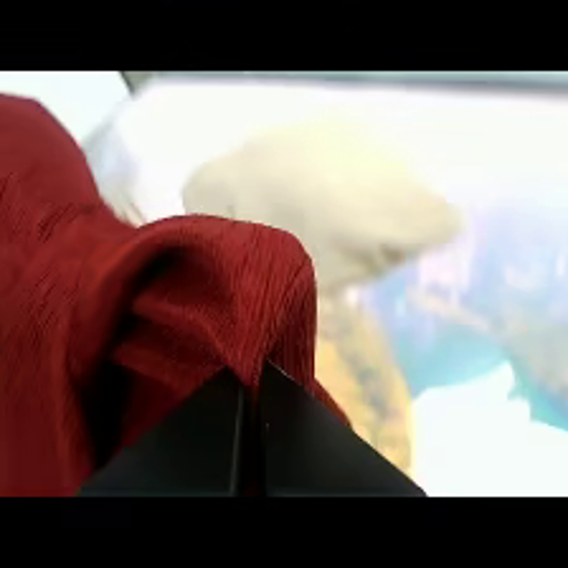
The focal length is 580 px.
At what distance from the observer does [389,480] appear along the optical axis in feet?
0.48
